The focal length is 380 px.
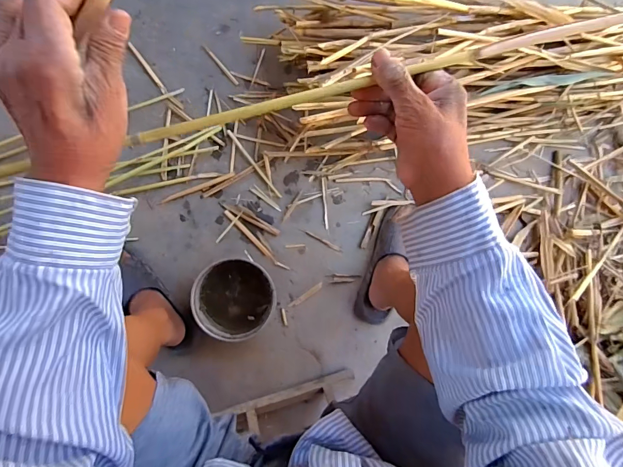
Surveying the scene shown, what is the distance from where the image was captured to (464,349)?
34.2 cm

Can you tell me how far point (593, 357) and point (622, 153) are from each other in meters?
0.550

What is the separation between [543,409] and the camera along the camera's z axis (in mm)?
303

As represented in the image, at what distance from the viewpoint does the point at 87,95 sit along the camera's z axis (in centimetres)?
25.6

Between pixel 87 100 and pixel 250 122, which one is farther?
pixel 250 122

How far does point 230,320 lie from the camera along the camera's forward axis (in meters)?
0.785

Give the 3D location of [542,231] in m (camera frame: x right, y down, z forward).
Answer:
(0.563, -0.004, 0.922)

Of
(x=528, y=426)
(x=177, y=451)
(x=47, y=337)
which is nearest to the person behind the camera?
(x=47, y=337)

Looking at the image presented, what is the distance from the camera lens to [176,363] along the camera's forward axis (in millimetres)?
768

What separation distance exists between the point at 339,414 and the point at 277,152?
21.74 inches

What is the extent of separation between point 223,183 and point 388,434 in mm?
577

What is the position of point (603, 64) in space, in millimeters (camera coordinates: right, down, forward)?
(661, -383, 854)

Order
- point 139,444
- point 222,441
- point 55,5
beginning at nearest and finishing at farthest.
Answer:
1. point 55,5
2. point 139,444
3. point 222,441

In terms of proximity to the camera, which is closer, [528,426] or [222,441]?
[528,426]

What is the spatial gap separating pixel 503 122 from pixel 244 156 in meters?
0.608

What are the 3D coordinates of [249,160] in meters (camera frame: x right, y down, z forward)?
(-0.133, -0.157, 0.818)

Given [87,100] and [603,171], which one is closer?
[87,100]

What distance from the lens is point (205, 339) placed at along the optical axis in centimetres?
78.8

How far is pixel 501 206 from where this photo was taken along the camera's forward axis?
2.962ft

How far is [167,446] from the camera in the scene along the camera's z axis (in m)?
0.406

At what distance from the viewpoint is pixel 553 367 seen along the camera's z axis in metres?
0.302

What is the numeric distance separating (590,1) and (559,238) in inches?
21.51

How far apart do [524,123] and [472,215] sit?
73.8cm
